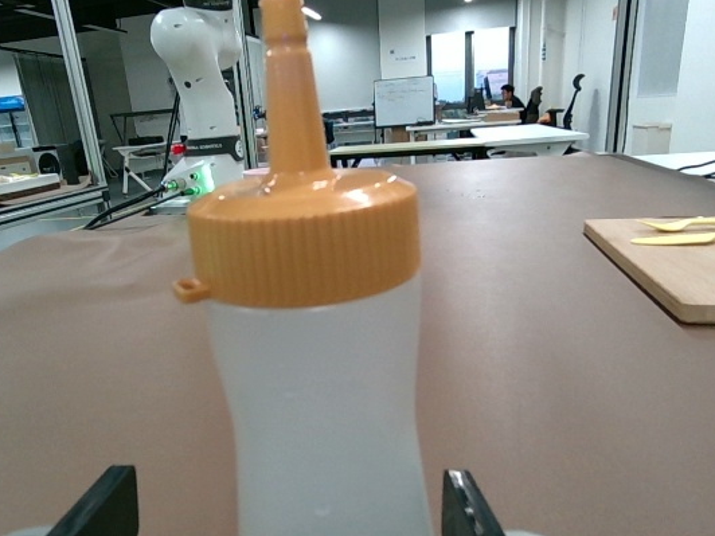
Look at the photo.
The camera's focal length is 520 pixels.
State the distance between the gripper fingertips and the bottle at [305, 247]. ~9.7 centimeters.
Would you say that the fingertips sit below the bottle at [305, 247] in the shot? Yes.
